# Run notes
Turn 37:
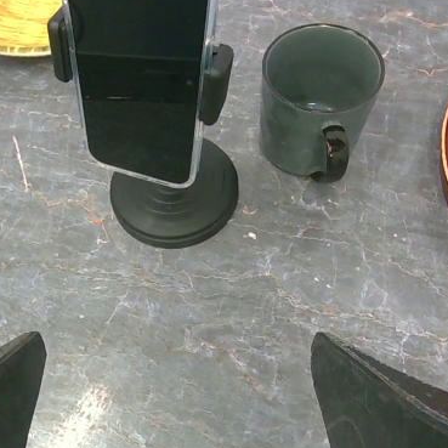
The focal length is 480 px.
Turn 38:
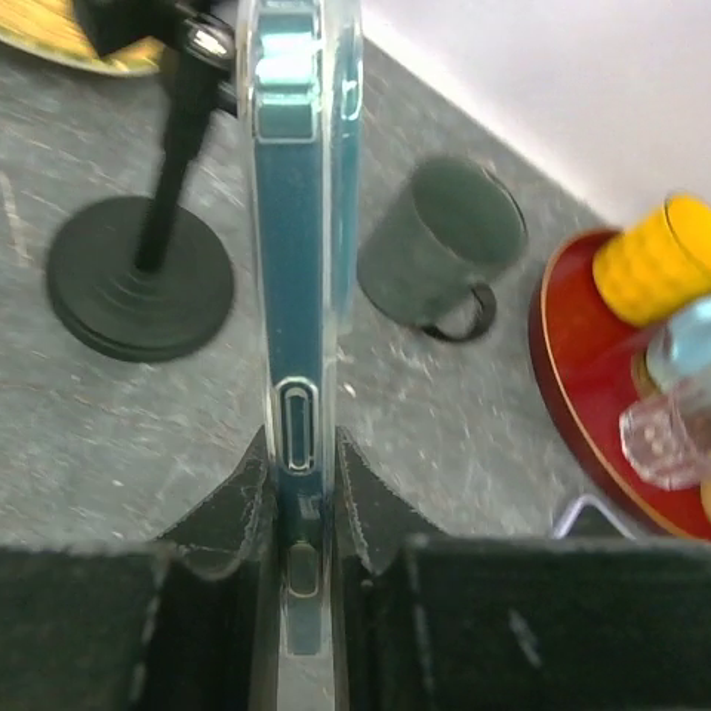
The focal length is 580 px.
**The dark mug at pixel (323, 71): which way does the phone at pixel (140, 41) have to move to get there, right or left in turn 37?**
Right

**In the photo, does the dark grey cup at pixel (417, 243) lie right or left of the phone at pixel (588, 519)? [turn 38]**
Left

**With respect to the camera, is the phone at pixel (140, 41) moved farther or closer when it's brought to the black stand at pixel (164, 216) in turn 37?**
Farther

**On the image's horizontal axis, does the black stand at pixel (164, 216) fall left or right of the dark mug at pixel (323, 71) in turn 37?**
Left

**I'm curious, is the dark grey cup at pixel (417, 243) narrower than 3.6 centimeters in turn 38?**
No

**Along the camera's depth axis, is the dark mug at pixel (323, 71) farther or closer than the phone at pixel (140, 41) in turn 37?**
Farther

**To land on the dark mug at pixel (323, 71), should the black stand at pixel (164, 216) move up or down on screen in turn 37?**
Up

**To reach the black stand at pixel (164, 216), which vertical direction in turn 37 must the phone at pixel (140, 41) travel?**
Down

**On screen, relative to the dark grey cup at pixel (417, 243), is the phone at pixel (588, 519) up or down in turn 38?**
Down

